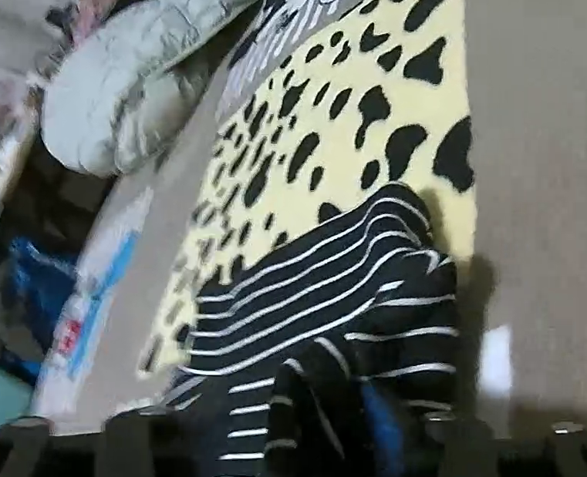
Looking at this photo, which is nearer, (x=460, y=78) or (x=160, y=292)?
(x=460, y=78)

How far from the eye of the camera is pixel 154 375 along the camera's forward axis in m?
0.383

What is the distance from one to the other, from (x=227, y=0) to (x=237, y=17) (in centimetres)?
4.4

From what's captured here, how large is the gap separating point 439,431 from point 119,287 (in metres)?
0.549

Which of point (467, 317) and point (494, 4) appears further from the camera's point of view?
point (494, 4)

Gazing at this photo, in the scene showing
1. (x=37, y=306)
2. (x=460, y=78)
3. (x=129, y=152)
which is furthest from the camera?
(x=37, y=306)

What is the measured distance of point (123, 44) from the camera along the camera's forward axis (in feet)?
2.388

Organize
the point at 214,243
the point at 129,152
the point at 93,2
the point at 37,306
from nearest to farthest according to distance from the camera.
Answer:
the point at 214,243 → the point at 129,152 → the point at 37,306 → the point at 93,2

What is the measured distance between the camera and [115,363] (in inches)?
18.97

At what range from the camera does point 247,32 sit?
0.668 meters

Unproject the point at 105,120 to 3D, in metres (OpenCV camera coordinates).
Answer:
(-0.246, -0.156, 0.717)

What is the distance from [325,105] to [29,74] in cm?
193.4

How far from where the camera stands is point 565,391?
0.135 metres

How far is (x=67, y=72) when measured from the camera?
2.715ft

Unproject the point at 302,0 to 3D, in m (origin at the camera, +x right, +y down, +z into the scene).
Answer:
(0.009, -0.233, 0.529)

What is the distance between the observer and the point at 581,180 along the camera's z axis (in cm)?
16.1

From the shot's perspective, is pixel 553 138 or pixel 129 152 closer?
pixel 553 138

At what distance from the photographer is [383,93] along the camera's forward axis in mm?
290

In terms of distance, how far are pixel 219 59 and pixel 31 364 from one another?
0.910 meters

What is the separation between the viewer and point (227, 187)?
0.451 meters

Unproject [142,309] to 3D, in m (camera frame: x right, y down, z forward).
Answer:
(-0.132, 0.061, 0.487)

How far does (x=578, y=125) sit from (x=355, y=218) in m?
0.092

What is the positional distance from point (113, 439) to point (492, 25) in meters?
0.232
